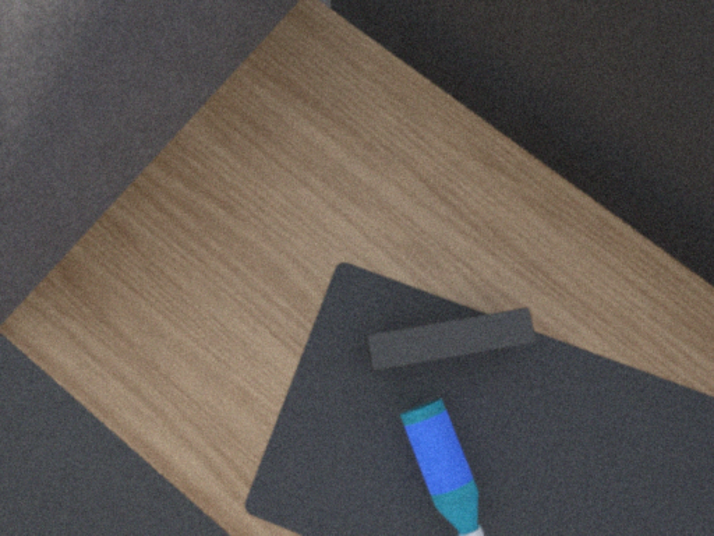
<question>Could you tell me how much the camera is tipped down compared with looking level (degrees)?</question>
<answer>79 deg.</answer>
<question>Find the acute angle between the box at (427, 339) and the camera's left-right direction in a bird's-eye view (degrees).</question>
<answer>10 deg.</answer>
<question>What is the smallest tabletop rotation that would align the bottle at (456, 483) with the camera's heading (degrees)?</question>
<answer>23 deg.</answer>
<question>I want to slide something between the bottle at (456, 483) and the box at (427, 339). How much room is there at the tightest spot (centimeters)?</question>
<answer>5 cm.</answer>
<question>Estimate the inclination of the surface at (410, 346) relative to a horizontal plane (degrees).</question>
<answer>0 deg.</answer>
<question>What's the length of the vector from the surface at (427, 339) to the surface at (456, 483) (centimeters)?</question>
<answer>18 cm.</answer>
